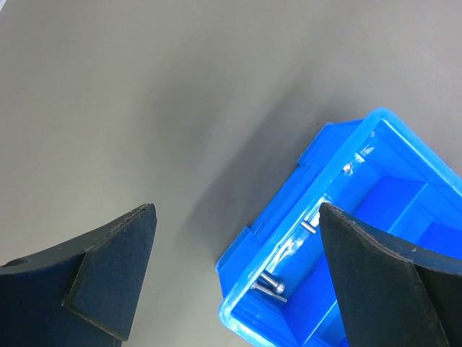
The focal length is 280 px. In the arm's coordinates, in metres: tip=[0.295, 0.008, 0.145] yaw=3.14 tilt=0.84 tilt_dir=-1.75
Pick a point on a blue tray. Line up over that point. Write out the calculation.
Blue tray: pixel (369, 166)
Where the gripper would land: (213, 188)
Error right in the picture: about 0.161 m
Error up in the picture: about 0.019 m
Picture right, in the arm's axes = (cos(yaw), sin(yaw)) = (cos(3.14), sin(3.14)) = (-1.000, 0.002)
Picture up, in the arm's axes = (-sin(yaw), cos(yaw)) = (-0.002, -1.000)
Move = error right * picture right + error up * picture up = 0.161 * (-1.000, 0.002) + 0.019 * (-0.002, -1.000) = (-0.161, -0.019) m
New position = tip + move = (0.295, 0.008) + (-0.161, -0.019) = (0.134, -0.011) m
Length of the move = sqrt((-0.161)^2 + (-0.019)^2) = 0.162 m
Lined up already (within 0.02 m)? 0.162 >= 0.02, so no
